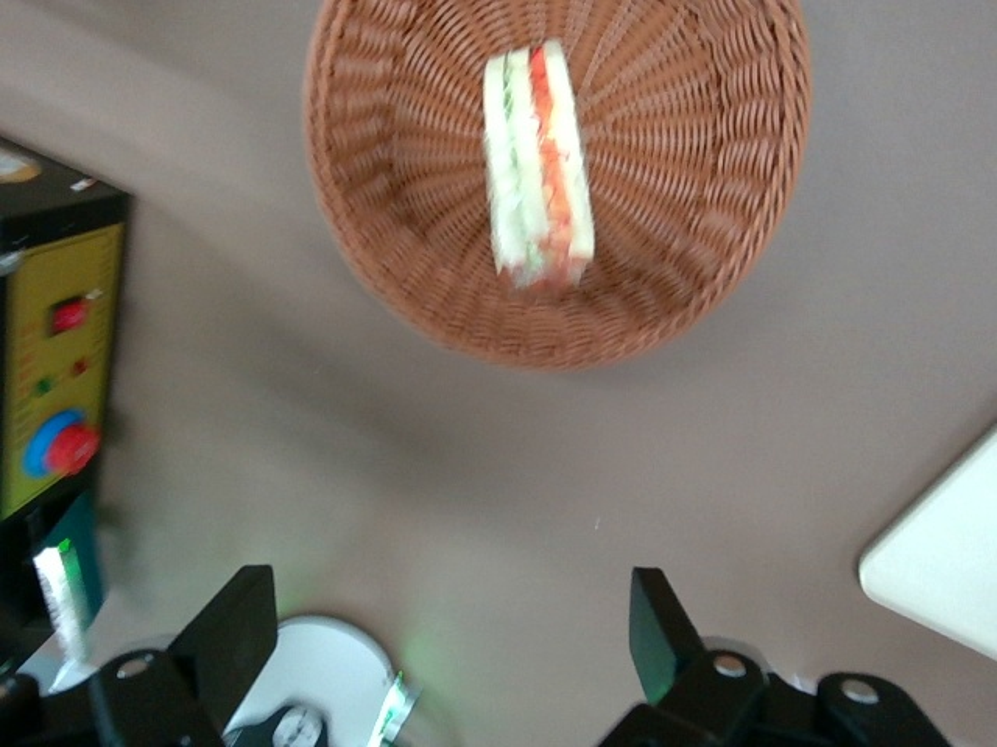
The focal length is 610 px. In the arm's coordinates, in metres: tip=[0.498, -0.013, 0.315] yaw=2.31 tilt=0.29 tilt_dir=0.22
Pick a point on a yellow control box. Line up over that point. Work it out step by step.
Yellow control box: pixel (53, 375)
Spot straight below the gripper: (541, 289)
Error right in the image ≈ -0.360 m
Error up in the image ≈ -0.060 m
Image right, in the arm's axes = (cos(yaw), sin(yaw)) = (cos(2.31), sin(2.31)) = (-0.674, 0.739)
Image up, in the arm's axes = (-sin(yaw), cos(yaw)) = (-0.739, -0.674)
Move = error right · image right + error up · image up = -0.360 · (-0.674, 0.739) + (-0.060) · (-0.739, -0.674) = (0.287, -0.226) m
New position = tip + move = (0.498, -0.013) + (0.287, -0.226) = (0.785, -0.239) m
Distance to move = √(0.287² + (-0.226)²) = 0.365 m
Already lined up (within 0.02 m)? 0.365 ≥ 0.02, so no
